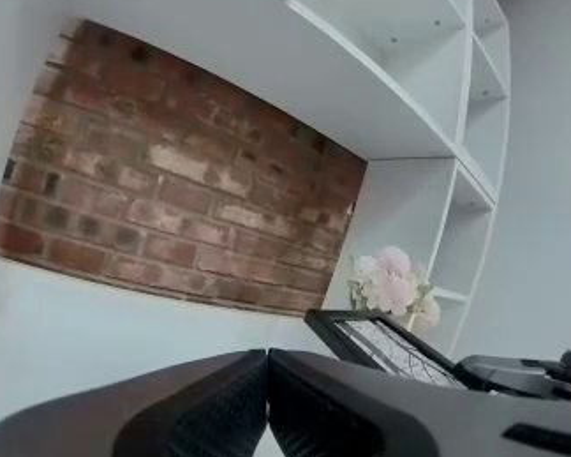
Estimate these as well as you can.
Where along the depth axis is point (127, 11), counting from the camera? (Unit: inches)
11.1 inches
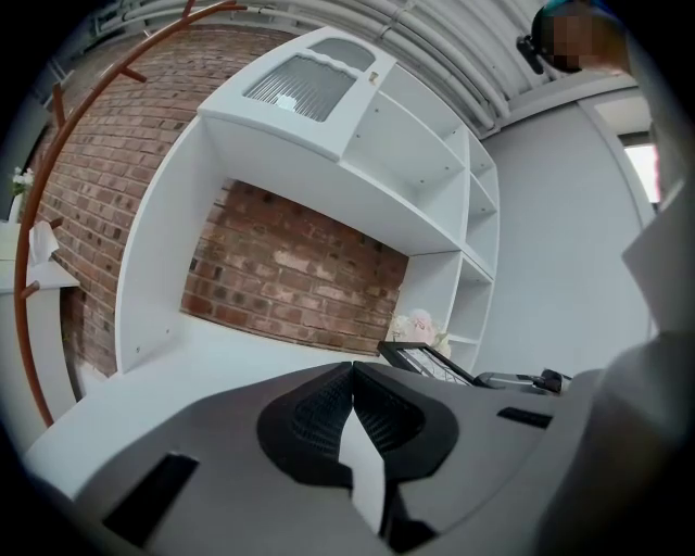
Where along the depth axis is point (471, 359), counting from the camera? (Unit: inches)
19.9 inches
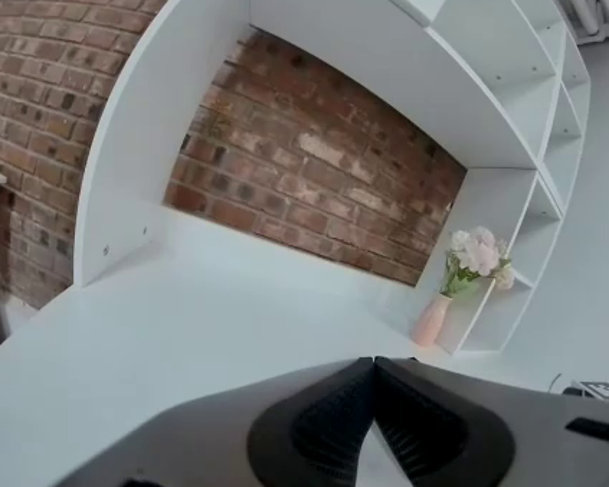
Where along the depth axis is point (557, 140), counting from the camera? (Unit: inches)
15.4 inches
